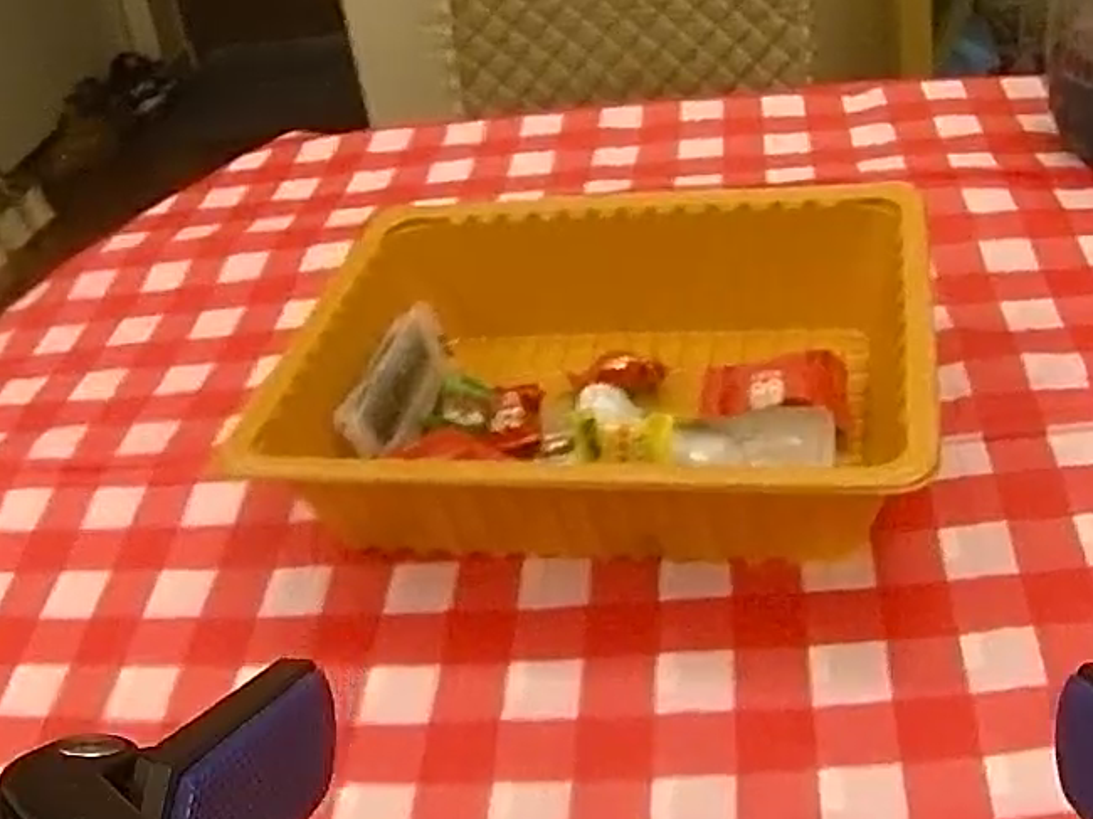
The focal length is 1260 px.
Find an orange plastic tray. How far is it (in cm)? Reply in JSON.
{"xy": [695, 280], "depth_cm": 61.0}
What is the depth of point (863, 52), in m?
1.624
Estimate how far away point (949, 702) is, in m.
0.421
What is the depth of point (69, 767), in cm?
8.5
